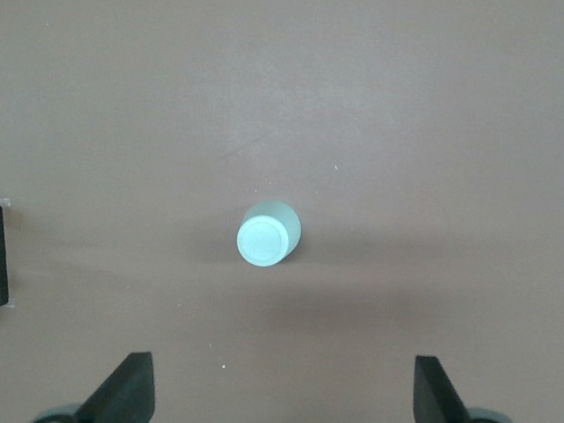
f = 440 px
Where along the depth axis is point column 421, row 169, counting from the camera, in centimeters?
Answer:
54.1 centimeters
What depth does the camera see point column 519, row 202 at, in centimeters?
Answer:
53.4 centimeters
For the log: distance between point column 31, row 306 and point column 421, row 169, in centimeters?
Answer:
53.7 centimeters
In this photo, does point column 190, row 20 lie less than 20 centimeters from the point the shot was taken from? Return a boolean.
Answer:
False
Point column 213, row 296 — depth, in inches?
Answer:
23.0 inches
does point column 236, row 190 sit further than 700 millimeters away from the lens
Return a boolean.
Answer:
False
